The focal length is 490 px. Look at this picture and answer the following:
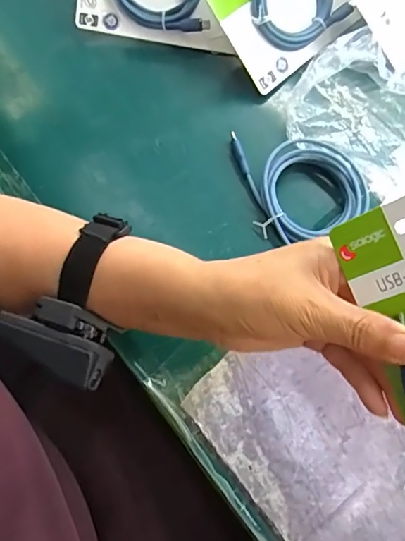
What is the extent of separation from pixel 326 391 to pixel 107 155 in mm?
263

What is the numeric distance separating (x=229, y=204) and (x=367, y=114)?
0.148 metres

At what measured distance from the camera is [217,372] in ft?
1.172

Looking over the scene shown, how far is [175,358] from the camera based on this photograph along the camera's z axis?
363 mm

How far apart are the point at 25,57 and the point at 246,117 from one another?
0.715 feet

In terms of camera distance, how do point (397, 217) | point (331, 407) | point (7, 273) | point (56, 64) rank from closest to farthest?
point (397, 217), point (7, 273), point (331, 407), point (56, 64)

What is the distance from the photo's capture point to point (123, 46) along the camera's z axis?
458 mm

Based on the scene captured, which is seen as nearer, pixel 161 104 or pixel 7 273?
pixel 7 273

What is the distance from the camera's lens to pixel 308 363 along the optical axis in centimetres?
35.6

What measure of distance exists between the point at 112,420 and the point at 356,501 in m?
0.183

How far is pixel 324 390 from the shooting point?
349mm

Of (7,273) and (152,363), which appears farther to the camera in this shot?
(152,363)

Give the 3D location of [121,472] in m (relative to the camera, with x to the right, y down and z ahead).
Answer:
(-0.061, 0.152, 0.376)

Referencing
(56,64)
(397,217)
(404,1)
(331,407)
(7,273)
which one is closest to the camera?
(397,217)

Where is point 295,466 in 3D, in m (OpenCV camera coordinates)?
(0.063, 0.132, 0.333)

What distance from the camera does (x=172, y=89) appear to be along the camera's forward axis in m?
0.436

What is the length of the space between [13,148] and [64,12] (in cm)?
14.5

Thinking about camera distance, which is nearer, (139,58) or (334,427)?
(334,427)

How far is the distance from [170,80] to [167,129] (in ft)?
0.167

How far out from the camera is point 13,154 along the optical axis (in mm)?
431

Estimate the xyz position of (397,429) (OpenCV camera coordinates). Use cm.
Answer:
(13.5, 11.0, 33.8)

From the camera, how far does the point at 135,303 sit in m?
0.295

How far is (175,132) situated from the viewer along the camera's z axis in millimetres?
423
